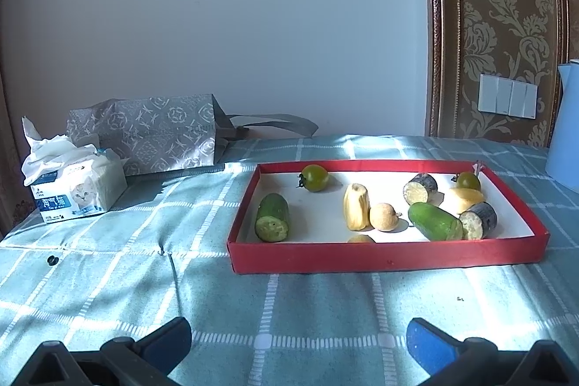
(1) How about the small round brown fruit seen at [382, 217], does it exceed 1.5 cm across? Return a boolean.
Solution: true
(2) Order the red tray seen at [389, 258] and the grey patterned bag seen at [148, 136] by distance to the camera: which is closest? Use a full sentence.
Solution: Checking the red tray seen at [389, 258] against the grey patterned bag seen at [148, 136], the one with less depth is the red tray.
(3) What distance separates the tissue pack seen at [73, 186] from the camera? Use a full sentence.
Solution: Relative to the camera, the tissue pack seen at [73, 186] sits at a depth of 37.4 cm.
